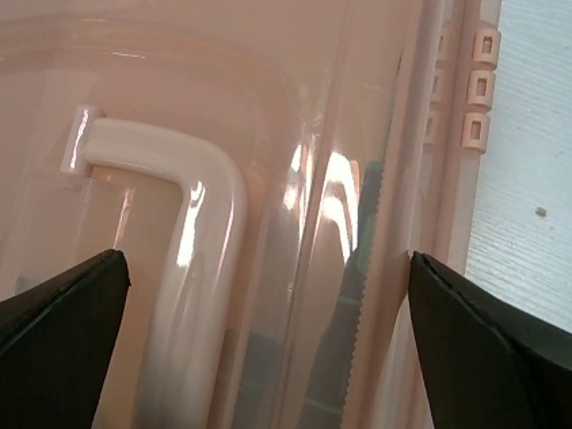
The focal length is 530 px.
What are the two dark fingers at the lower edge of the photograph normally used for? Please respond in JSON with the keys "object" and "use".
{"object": "gripper fingers", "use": "grasping and holding objects"}
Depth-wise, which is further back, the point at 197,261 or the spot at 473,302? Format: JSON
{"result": "point at 197,261"}
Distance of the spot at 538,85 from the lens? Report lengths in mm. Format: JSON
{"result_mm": 330}
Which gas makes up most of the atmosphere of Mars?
Carbon dioxide
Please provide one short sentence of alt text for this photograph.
Two black gripper fingers are positioned over a glossy, pinkish plastic object with raised, rounded contours.
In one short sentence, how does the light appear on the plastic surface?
The light produces bright, glossy reflections along the raised edges of the plastic.
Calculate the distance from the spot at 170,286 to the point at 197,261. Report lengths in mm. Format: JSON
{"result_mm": 9}
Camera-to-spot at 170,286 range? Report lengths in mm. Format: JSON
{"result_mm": 139}
